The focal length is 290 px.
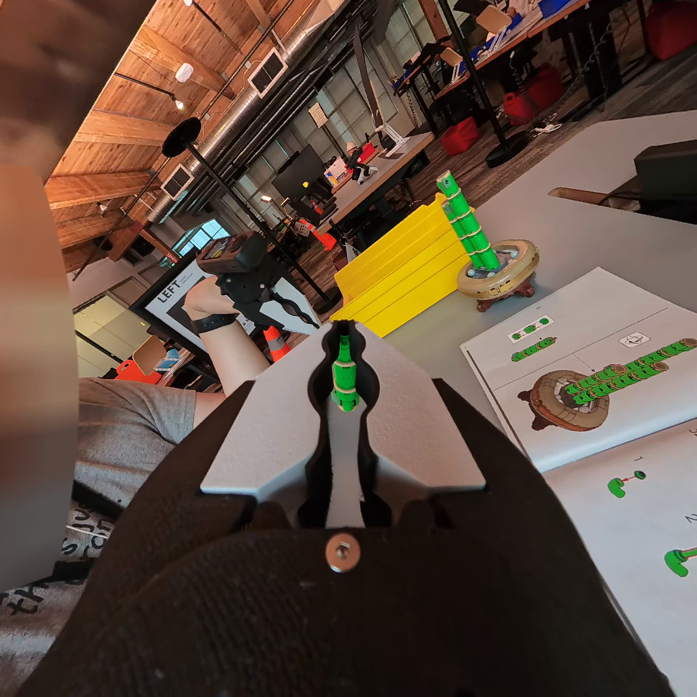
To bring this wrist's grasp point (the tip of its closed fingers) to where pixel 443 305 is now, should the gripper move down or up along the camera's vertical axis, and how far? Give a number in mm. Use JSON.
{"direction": "up", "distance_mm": 60}

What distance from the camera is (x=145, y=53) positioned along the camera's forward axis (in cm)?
331.4

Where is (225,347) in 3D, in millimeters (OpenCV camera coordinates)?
(-189, -2, 450)

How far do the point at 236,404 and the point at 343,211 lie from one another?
5.603 feet

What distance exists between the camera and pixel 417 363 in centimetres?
44.0

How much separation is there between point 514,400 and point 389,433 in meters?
0.269

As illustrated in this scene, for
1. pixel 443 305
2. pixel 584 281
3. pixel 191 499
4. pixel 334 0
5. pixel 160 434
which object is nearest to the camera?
pixel 191 499

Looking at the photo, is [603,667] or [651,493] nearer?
[603,667]

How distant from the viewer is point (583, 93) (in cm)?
257.5

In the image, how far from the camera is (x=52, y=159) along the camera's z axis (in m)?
2.439

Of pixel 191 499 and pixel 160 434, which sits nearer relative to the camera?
pixel 191 499

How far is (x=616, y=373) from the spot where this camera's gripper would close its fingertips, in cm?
25.0

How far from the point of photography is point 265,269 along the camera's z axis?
1.319 ft

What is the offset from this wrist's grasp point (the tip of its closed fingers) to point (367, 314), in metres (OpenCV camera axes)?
(0.035, -0.047, 0.368)

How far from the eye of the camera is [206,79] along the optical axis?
4.479 meters

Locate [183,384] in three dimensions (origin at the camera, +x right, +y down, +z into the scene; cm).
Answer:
(-143.8, 31.9, 255.5)

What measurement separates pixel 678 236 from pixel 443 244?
248mm

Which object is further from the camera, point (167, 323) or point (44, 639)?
point (167, 323)

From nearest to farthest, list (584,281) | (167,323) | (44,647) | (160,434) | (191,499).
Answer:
(191,499) < (44,647) < (584,281) < (160,434) < (167,323)

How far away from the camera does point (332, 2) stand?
4.715 metres

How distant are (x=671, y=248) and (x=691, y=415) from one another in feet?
0.650

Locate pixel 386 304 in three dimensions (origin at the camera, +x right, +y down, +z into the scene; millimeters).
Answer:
(66, -77, 509)

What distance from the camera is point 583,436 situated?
0.756 feet

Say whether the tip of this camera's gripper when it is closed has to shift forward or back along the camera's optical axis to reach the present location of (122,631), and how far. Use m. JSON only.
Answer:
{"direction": "back", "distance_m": 0.111}

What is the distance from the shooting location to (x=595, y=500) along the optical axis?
0.669 ft

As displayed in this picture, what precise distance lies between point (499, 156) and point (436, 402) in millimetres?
3398

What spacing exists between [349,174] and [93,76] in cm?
249.8
